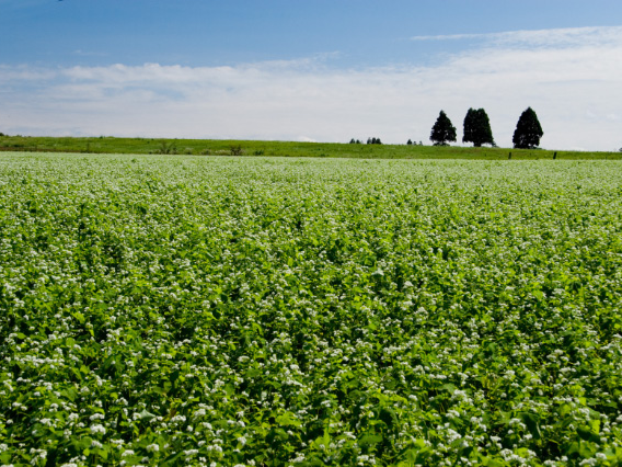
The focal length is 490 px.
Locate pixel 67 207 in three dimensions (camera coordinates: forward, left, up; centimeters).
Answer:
(1843, 911, 96)

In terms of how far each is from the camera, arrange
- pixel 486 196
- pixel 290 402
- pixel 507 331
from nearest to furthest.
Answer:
pixel 290 402, pixel 507 331, pixel 486 196

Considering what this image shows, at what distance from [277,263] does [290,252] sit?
0.83 metres

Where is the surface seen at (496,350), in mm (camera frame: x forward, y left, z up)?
(8838, -3361, -2112)

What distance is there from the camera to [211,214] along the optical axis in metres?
19.2

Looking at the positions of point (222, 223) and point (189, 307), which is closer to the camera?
point (189, 307)

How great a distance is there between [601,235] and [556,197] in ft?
30.6

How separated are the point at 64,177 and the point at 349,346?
79.7ft

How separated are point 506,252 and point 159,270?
10224 millimetres

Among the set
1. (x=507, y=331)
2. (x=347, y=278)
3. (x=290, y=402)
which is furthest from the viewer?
(x=347, y=278)

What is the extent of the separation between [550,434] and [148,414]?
18.1 ft

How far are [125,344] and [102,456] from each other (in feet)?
9.98

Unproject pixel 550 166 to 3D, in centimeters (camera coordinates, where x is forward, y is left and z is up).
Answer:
(5054, -2481, 698)

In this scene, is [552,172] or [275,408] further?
[552,172]

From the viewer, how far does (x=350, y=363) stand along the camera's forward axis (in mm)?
8883

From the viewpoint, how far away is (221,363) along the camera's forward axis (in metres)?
8.31

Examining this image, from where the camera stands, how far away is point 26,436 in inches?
254

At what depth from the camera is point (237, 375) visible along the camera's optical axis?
7.81 metres

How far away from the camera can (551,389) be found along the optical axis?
784 centimetres

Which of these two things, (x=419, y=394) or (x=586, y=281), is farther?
(x=586, y=281)

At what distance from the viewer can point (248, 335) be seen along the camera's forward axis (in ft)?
29.4

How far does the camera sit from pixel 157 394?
24.7 ft

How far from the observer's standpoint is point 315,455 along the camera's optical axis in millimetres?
5894
